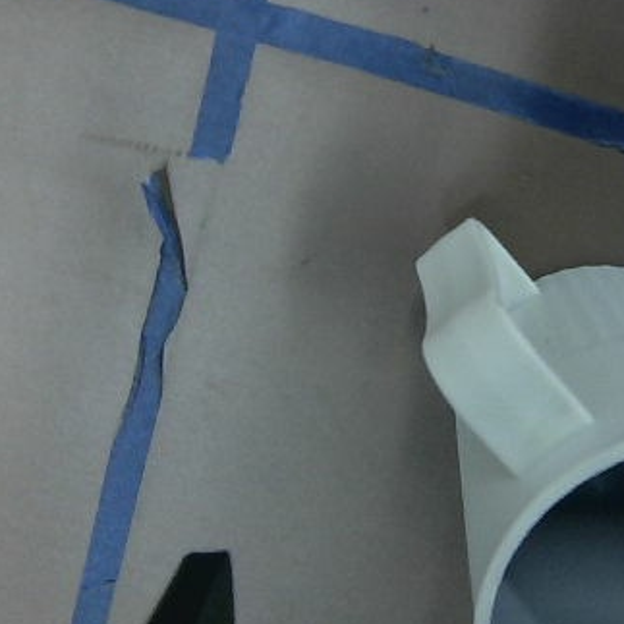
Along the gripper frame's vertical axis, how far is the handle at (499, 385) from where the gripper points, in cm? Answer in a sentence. The up/down offset of the handle at (499, 385) from the tool axis, in the tool frame, is 3.3 cm up.
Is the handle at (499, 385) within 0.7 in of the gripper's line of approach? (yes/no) No
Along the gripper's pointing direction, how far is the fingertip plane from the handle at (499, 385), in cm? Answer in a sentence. The approach-axis offset between the TCP and the handle at (499, 385) is 0.5 cm.
